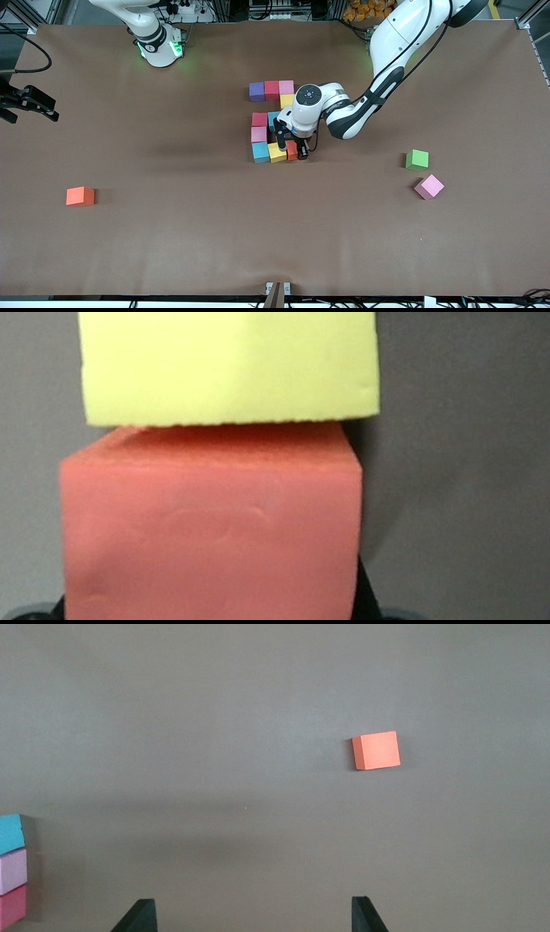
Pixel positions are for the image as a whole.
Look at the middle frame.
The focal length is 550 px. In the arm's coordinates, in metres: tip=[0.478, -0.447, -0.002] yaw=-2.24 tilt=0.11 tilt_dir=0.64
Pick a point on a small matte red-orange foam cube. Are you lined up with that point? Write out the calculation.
Small matte red-orange foam cube: pixel (208, 571)
Going straight down, the gripper lands at: (227, 593)
Error right in the picture ~ 0.006 m, ignoring height (the point only appears left of the landing spot because of the viewpoint)
Error up in the picture ~ 0.029 m
Picture right, in the arm's axes = (cos(yaw), sin(yaw)) = (cos(-2.24), sin(-2.24)) = (-0.620, -0.784)
Picture up, in the arm's axes = (-sin(yaw), cos(yaw)) = (0.784, -0.620)
Move = error right * picture right + error up * picture up = 0.006 * (-0.620, -0.784) + 0.029 * (0.784, -0.620) = (0.019, -0.023) m
Target = tip + move = (0.478, -0.447) + (0.019, -0.023) = (0.497, -0.470) m
Distance to move = sqrt(0.019**2 + (-0.023)**2) = 0.030 m
Lined up (within 0.02 m)? 0.030 >= 0.02, so no
